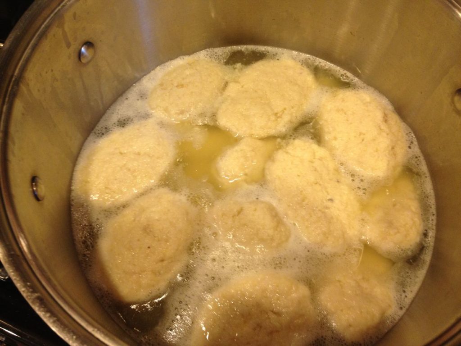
Does the pale beige dumpling at 314,194 or point 377,90 sit farther from the camera?
=> Point 377,90.
How much further away from here is point 206,48 than point 332,219?
=> Approx. 8.7 centimeters.
Estimate how far from the lens the oval fish patty at 146,245 is.
=> Approx. 33.8 centimeters.
How far do you reckon the oval fish patty at 146,245 is from point 377,90?
=> Approx. 22.2 centimeters.
Can you measure the pale beige dumpling at 314,194 to point 332,219?
=> Approx. 2.1 centimeters.
